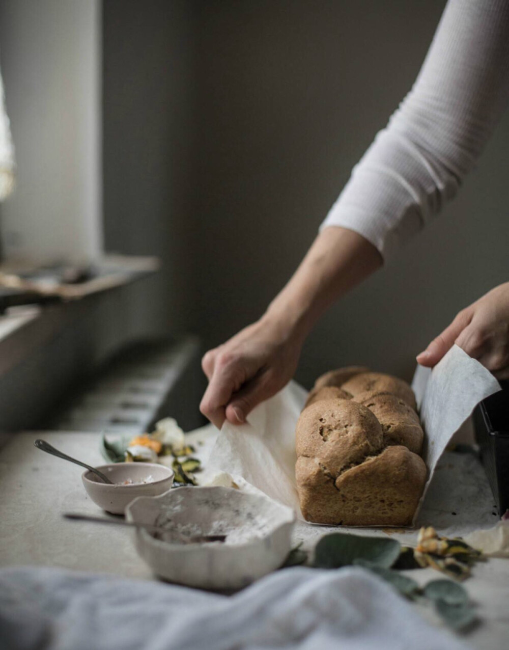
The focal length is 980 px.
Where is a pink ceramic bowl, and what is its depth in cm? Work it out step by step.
Position in the image: (124, 489)
Edges: (86, 491), (174, 475)
Size in pixels = √((174 - 86)² + (491 - 475)²) = 89 px
True size ≈ 7.9 cm
Distance = focal length · true size / size in pixels = 980 · 7.9 / 89 = 87.0 cm
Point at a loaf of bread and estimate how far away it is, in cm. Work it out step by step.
Position in the image: (359, 451)
Edges: (358, 367), (362, 525)
Size in pixels = √((362 - 358)² + (525 - 367)²) = 158 px
True size ≈ 13.9 cm
Distance = focal length · true size / size in pixels = 980 · 13.9 / 158 = 86.2 cm
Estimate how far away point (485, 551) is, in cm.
79.2
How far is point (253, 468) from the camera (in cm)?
92.9
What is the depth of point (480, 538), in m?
0.80
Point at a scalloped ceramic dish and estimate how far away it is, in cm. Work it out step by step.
Position in the image: (213, 517)
Edges: (136, 532), (291, 539)
Size in pixels = √((291 - 136)² + (539 - 532)²) = 155 px
True size ≈ 11.9 cm
Distance = focal length · true size / size in pixels = 980 · 11.9 / 155 = 75.2 cm
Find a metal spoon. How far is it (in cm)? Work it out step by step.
Position in the image: (148, 527)
Edges: (63, 515), (223, 541)
Size in pixels = √((223 - 63)² + (541 - 515)²) = 162 px
True size ≈ 12.4 cm
Distance = focal length · true size / size in pixels = 980 · 12.4 / 162 = 75.0 cm
